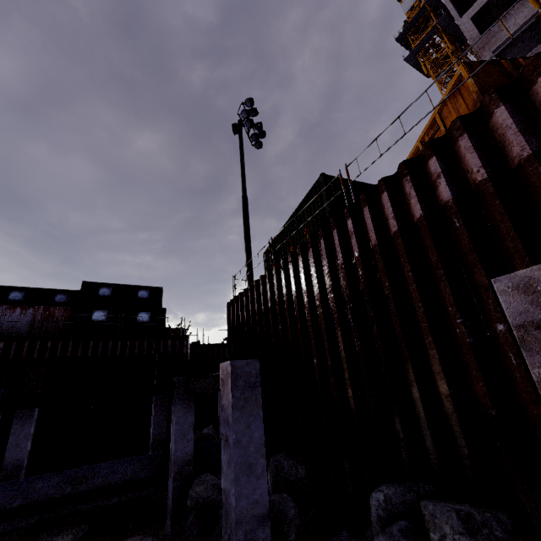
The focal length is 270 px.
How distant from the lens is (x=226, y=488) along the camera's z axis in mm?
4656

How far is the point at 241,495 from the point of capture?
173 inches

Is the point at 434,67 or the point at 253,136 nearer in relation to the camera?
the point at 253,136

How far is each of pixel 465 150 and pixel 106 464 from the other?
12.9 meters

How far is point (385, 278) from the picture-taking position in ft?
17.0

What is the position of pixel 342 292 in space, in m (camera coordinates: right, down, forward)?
(1.69, 0.52, 6.33)

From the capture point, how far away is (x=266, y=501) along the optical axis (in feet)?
14.9

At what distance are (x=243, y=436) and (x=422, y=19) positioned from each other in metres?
53.3

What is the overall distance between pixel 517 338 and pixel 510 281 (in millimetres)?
318

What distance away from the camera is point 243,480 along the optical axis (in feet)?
14.7

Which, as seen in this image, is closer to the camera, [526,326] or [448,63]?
[526,326]

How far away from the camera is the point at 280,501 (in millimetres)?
5102

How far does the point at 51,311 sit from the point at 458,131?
2275 cm

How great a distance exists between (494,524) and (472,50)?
69.6 meters

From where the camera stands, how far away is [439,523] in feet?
10.3

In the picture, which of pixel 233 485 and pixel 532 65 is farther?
pixel 233 485

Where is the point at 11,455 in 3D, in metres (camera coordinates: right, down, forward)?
(-9.58, 6.83, 10.00)

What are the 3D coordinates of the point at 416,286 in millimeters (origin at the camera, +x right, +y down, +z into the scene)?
(2491, 267, 4621)

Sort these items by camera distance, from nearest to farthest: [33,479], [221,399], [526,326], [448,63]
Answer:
[526,326] < [221,399] < [33,479] < [448,63]

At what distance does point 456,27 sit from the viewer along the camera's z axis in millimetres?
33469

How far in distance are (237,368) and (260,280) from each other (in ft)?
16.2

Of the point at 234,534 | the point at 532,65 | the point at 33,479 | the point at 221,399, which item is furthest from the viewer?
the point at 33,479

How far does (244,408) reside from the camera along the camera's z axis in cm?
493
